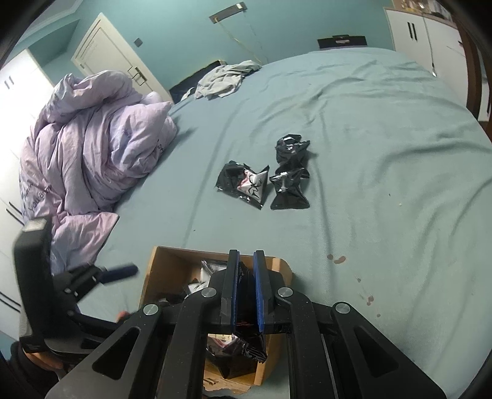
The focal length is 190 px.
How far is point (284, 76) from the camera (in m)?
0.551
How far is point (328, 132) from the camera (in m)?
0.318
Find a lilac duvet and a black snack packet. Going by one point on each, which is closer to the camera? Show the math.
Lilac duvet: pixel (96, 137), depth: about 43.0 cm
Black snack packet: pixel (289, 197), depth: about 26.7 cm
Depths: 26.7 < 43.0
Answer: black snack packet
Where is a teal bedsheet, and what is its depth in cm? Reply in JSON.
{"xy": [398, 187], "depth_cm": 20.5}
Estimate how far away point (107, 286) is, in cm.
37.4
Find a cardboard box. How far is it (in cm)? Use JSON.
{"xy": [171, 268], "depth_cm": 25.8}
